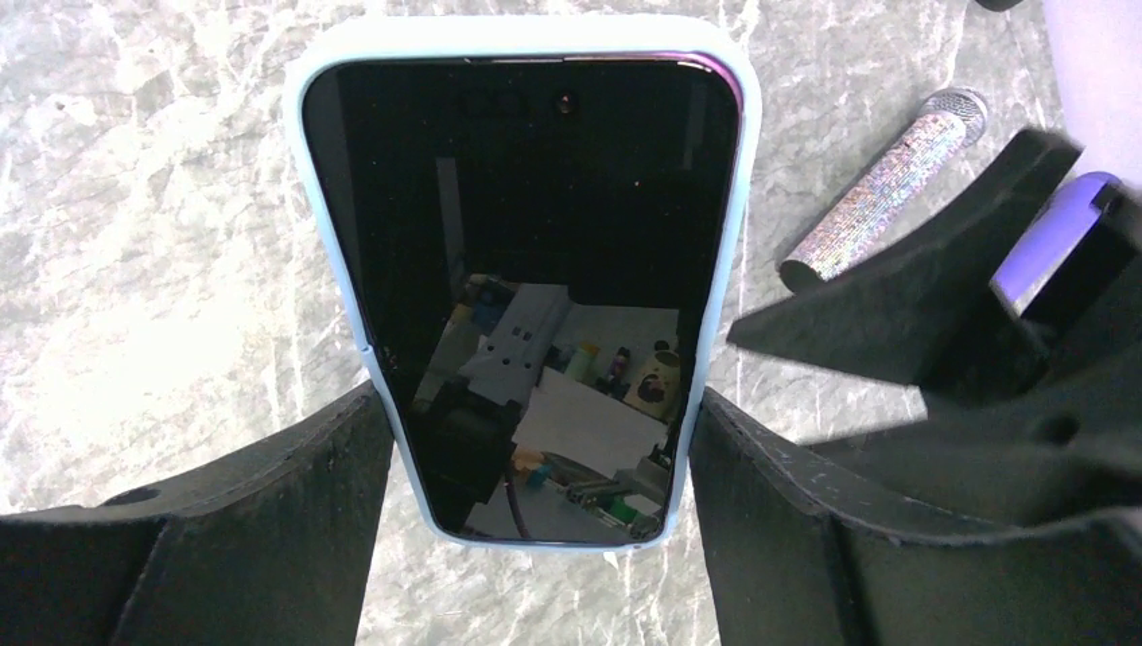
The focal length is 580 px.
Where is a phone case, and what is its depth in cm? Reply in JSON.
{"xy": [454, 37], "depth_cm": 8.6}
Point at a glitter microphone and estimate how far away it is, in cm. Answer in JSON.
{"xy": [950, 124], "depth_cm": 44.3}
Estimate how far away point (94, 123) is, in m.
0.27
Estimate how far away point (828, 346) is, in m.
0.22
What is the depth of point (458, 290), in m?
0.12
